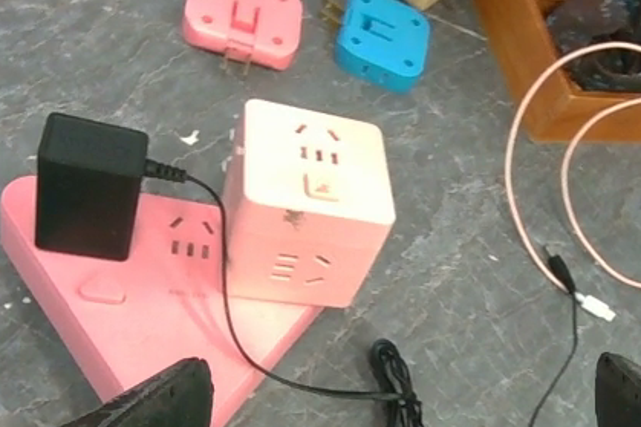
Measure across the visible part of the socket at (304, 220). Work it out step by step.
Actual size ≈ 8.0 cm
Edges: (288, 302), (327, 114)
Apparent size = sqrt((327 - 288)^2 + (302 - 114)^2) = 192 px
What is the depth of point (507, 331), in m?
0.379
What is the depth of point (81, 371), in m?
0.259
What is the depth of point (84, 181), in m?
0.233
